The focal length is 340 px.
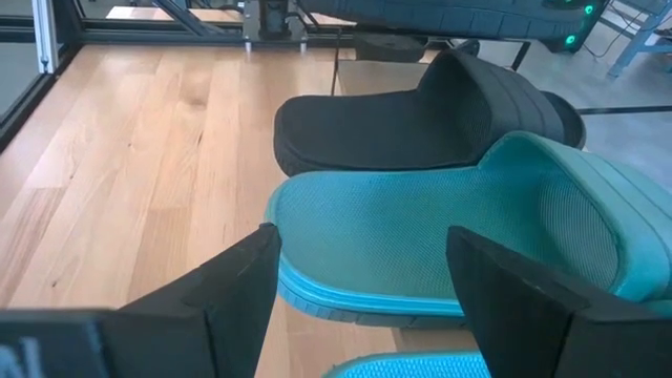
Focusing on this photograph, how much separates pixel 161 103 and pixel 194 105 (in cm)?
5.1

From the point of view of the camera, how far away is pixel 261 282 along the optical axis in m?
0.087

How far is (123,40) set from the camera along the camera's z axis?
2.106ft

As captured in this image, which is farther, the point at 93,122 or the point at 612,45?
the point at 612,45

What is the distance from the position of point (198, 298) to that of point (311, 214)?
11.1cm

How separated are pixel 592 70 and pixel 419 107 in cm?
338.3

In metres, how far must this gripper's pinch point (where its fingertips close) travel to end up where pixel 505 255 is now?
0.041

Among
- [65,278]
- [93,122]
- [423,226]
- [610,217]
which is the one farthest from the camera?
[93,122]

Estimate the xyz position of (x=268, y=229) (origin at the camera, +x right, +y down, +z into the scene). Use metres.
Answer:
(-0.020, 0.012, 0.102)

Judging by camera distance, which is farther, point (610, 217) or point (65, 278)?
point (65, 278)

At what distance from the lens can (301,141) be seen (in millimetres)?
209

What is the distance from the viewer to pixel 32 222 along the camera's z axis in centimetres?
35.9

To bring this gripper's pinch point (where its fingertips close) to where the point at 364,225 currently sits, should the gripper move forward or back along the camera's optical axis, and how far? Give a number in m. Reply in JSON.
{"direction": "forward", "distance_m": 0.064}

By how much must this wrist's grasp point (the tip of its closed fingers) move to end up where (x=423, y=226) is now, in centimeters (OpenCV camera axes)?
(3.5, 0.1, 6.8)

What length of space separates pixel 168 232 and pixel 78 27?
1.660ft

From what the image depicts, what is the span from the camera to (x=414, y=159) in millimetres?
211

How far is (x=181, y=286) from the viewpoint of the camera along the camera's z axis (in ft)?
0.220

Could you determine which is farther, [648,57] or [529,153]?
[648,57]

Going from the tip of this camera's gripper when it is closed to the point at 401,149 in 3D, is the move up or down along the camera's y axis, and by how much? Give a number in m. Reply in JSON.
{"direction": "up", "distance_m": 0.043}

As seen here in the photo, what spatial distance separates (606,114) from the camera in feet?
7.746

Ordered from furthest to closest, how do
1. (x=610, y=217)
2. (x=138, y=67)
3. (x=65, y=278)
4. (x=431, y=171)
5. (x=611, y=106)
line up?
(x=611, y=106) > (x=138, y=67) > (x=65, y=278) > (x=431, y=171) > (x=610, y=217)

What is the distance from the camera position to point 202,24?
2.162ft

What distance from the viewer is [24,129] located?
18.05 inches

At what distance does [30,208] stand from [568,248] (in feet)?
1.609

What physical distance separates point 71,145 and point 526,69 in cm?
307.5

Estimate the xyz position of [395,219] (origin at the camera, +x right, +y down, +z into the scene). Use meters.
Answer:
(0.031, 0.016, 0.178)

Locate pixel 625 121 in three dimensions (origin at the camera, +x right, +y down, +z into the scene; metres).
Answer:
(1.982, -0.457, 2.324)
